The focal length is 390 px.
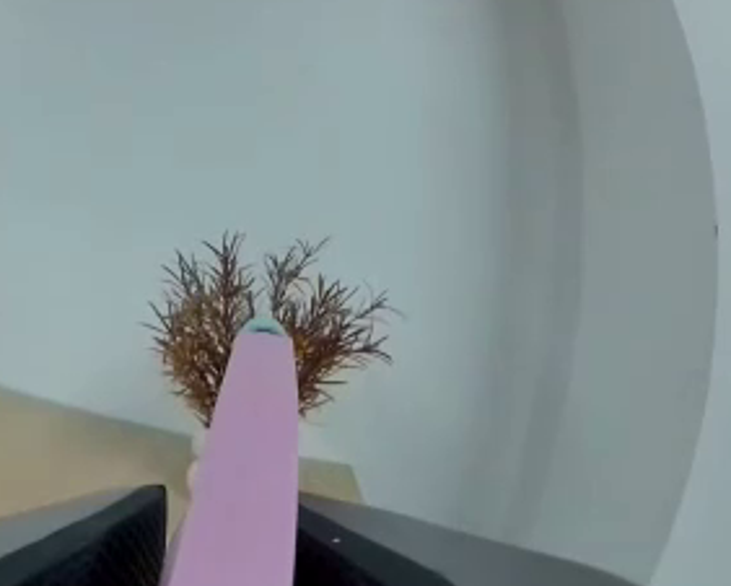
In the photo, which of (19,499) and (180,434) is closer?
(19,499)

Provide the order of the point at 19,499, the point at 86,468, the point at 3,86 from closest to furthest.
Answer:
the point at 19,499
the point at 86,468
the point at 3,86

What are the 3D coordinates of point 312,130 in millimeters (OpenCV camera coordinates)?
(-77, -269, 629)

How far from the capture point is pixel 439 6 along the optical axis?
680mm

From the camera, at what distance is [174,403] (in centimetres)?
57.6

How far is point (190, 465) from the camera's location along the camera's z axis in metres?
0.475

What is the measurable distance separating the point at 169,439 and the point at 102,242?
1.186ft

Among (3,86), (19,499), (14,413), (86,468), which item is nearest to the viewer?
(19,499)

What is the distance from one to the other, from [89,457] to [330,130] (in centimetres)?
62.0

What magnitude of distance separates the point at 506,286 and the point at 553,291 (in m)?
0.088

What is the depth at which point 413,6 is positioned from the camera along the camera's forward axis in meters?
0.672

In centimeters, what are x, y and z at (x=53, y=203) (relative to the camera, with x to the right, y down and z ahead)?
(-55.5, -17.1, 54.9)

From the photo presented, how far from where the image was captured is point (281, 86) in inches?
24.58

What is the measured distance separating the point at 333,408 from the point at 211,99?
1.857 feet

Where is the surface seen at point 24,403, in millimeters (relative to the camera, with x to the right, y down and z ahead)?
(-562, 202, 484)

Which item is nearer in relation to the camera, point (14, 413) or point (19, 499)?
point (19, 499)

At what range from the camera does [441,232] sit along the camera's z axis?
2.163 feet

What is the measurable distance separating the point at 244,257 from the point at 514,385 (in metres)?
0.489

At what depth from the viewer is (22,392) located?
20.65 inches

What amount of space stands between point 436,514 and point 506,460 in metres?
0.147

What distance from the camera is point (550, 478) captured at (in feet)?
2.252

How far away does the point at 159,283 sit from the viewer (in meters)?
0.580

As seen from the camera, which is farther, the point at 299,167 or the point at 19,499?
the point at 299,167
